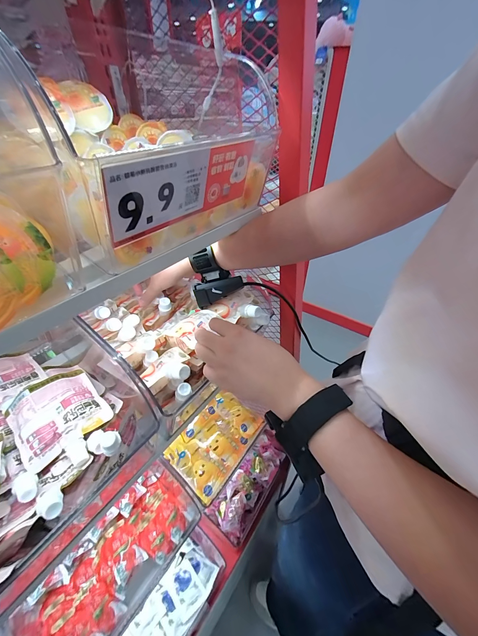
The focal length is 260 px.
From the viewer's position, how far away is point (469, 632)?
0.156m

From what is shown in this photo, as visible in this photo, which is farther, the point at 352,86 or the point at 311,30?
the point at 352,86

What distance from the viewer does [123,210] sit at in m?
0.186

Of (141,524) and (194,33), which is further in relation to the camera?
(141,524)

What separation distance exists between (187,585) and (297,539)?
1.084 feet

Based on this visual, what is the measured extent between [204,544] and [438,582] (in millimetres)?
626

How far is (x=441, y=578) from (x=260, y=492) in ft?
1.877

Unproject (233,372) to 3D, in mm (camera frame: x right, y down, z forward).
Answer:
(-7, 54, 271)

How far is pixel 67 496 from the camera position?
27.6 cm

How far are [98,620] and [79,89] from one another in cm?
73.9

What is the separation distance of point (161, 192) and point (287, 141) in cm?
19.9

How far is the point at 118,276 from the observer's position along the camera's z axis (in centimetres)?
22.4

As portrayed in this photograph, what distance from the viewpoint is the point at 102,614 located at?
41.9 cm

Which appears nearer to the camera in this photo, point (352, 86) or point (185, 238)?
point (185, 238)

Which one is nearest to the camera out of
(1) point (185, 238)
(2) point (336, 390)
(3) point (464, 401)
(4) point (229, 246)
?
(3) point (464, 401)

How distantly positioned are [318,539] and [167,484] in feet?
1.032

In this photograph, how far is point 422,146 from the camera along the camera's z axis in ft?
0.732

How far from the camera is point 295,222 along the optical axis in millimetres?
301

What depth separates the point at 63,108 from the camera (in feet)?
0.910

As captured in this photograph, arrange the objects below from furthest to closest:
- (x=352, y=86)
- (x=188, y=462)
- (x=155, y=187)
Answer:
(x=352, y=86), (x=188, y=462), (x=155, y=187)

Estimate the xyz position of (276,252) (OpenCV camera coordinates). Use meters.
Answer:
(0.045, -0.082, 0.322)

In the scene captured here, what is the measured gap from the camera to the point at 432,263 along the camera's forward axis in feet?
0.743

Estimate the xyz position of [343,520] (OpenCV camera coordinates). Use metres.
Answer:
(0.102, 0.198, 0.272)
